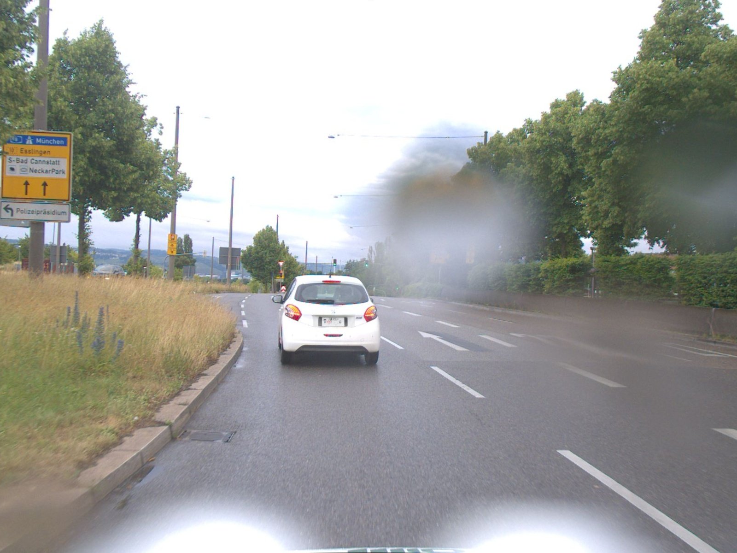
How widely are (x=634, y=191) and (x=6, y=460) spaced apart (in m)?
28.0

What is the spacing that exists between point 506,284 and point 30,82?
32246 millimetres

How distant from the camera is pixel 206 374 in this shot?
10345 millimetres

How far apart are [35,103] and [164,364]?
10.1 metres

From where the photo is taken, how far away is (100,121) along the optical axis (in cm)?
2764

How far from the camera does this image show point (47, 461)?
17.6 feet

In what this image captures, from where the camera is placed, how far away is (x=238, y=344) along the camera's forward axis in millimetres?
14801

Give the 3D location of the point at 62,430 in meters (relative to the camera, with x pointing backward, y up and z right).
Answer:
(-6.45, -1.27, -2.65)

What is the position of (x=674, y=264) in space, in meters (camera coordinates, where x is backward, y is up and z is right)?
(-27.06, 0.43, 11.14)

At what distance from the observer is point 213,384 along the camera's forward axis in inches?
379

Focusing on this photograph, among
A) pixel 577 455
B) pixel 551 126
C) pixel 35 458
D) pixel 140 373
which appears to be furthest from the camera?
pixel 551 126

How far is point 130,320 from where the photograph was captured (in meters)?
13.0

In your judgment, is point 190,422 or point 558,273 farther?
point 558,273

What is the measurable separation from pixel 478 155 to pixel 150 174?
86.6ft

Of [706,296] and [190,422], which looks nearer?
[190,422]

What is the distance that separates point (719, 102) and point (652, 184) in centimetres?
364

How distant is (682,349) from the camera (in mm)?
19096

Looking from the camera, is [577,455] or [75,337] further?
[75,337]

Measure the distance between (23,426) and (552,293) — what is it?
1237 inches

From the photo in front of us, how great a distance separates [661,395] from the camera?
1055 centimetres

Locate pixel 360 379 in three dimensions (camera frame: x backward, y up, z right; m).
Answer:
(-11.34, -1.50, -0.12)

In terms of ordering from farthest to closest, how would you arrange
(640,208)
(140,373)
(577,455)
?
(640,208)
(140,373)
(577,455)

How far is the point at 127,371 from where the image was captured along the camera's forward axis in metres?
9.54
